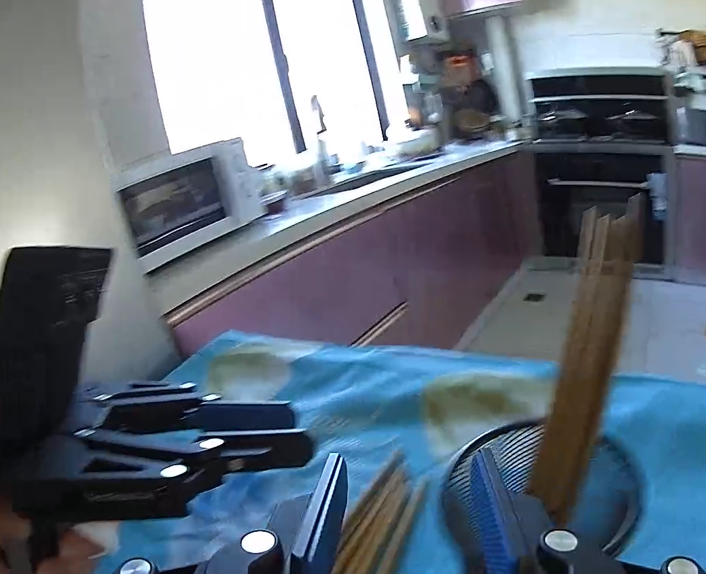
When you look at this photo, can you tell me which of the two, the surface at [570, 545] or the surface at [561, 268], is positioned farther away from the camera that took it?
Answer:
The surface at [561, 268].
When you look at this photo, can you tell me which of the two, the surface at [124, 172] or the surface at [690, 487], is positioned farther away from the camera that took it?
Answer:
The surface at [124, 172].
When you look at this photo, can you tell me which of the two, the surface at [526, 330] or the surface at [340, 404], is positioned farther away from the camera that took it?
Answer:
The surface at [526, 330].
Give me the depth of the surface at [683, 331]. A rough figure will do.
Answer:
About 141 cm.
